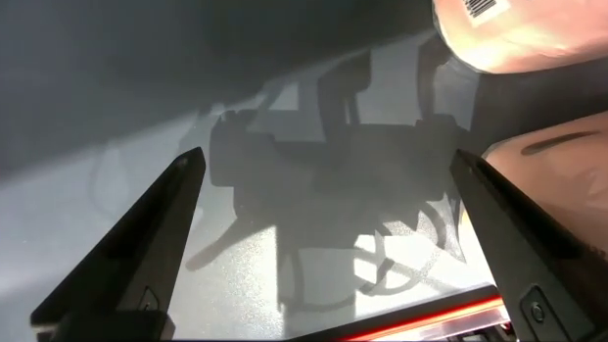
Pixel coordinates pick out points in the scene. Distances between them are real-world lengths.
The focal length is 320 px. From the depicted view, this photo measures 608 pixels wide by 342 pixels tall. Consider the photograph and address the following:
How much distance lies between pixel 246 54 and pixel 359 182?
0.089 meters

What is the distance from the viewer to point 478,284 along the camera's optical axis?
0.546ft

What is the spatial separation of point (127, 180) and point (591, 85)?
242 millimetres

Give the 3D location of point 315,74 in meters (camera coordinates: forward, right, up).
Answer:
(0.166, 0.006, 0.049)

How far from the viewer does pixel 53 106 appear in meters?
0.178

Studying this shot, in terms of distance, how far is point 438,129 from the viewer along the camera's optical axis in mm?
164

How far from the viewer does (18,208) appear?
18.4 centimetres

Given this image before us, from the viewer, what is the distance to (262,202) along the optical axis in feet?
0.568

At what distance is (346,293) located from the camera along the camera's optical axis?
0.563 ft

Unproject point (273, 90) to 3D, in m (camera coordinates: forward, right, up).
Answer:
(0.169, -0.016, 0.042)

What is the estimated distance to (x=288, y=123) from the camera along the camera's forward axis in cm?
17.0

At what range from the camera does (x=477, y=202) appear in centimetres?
11.3

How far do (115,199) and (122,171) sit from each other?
1.6 centimetres

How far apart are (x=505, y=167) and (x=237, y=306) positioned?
0.491ft

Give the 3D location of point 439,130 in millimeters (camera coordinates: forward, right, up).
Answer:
(164, 68, 20)

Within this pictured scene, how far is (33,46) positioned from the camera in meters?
0.176

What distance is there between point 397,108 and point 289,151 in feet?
0.195

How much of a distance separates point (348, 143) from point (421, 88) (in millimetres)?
46
